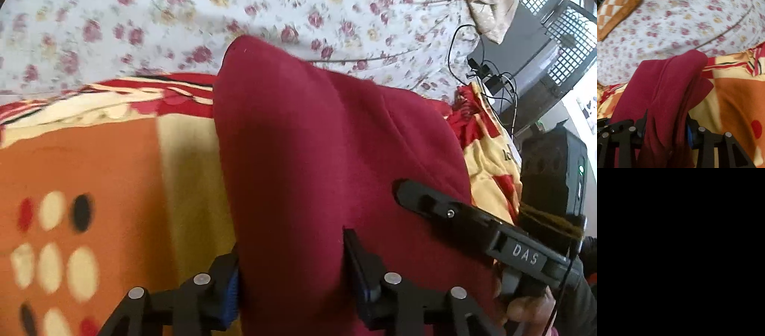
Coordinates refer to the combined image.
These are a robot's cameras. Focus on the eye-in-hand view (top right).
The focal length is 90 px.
What depth would a depth sensor at the camera report for the blanket at pixel column 744, row 93? Give it in cm. Number only.
Answer: 16.0
How far is point column 721, row 146 from me, looking through this camera? Give it in cm. Number only.
Answer: 6.5
Camera-to-point column 716, row 81 range? Give it in cm. Number only.
Answer: 21.7
Identify whichever of point column 639, row 144 and point column 680, row 131 lies farther from the camera.
Answer: point column 680, row 131
Please report the distance between the lens and point column 604, row 69. Give it in cm. Number only.
Answer: 45.9
So how far away from us is point column 643, row 129 in this picture? Give it in cm. Number only.
Answer: 7.4
What's the distance from my viewpoint to point column 670, row 80? Give it in cm. Number only.
Answer: 11.1
Q: distance between the blanket at pixel column 744, row 93 and point column 643, row 129? Give it in cm. Number only.
Answer: 19.4
